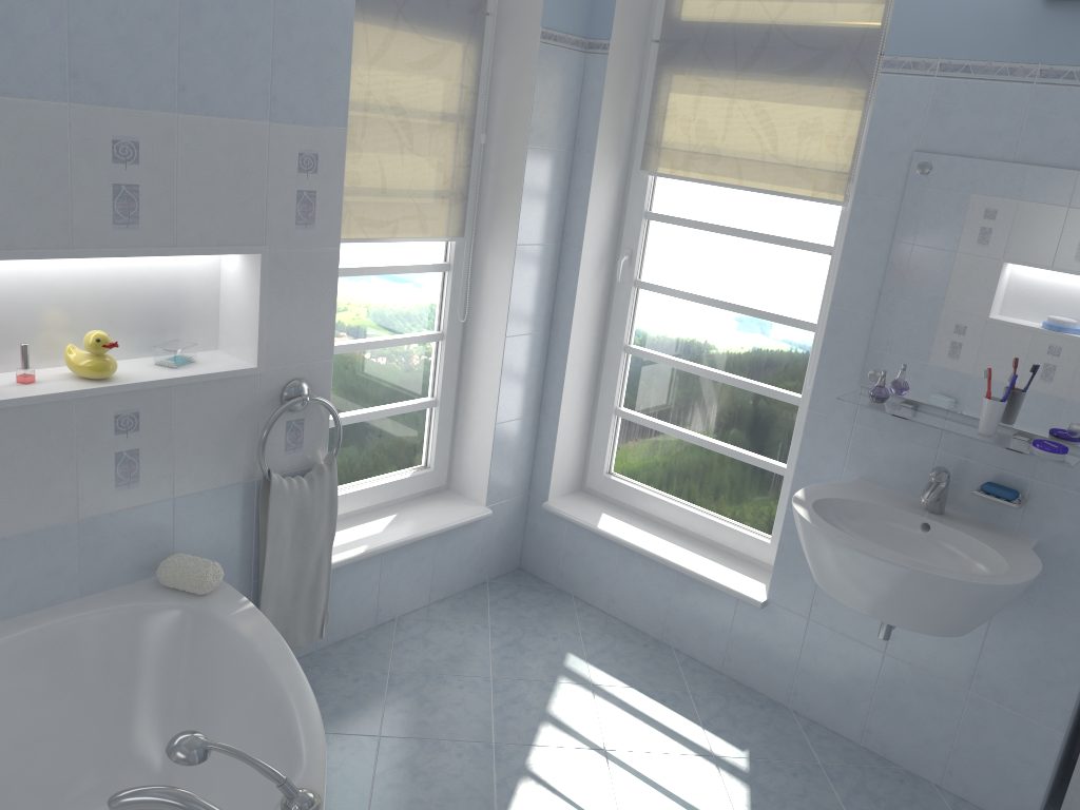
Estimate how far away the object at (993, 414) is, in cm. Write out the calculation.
Opposite edges: (995, 399), (987, 436)
Real span ≈ 10.0 cm
Apparent span = sqrt((995 - 987)^2 + (436 - 399)^2) = 38 px
Focal length ≈ 940 px
Depth = focal length * real span / apparent span = 940 * 10.0 / 38 = 247.4 cm
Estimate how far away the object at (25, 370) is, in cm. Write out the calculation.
Opposite edges: (25, 343), (25, 384)
Real span ≈ 9.7 cm
Apparent span = 384 - 343 = 41 px
Depth = focal length * real span / apparent span = 940 * 9.7 / 41 = 222.4 cm
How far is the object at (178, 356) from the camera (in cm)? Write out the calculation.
Opposite edges: (153, 354), (196, 354)
Real span ≈ 11.6 cm
Apparent span = 196 - 153 = 43 px
Depth = focal length * real span / apparent span = 940 * 11.6 / 43 = 253.6 cm
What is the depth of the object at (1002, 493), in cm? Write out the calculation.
Opposite edges: (980, 485), (1019, 498)
Real span ≈ 11.2 cm
Apparent span = sqrt((1019 - 980)^2 + (498 - 485)^2) = 41 px
Depth = focal length * real span / apparent span = 940 * 11.2 / 41 = 256.8 cm
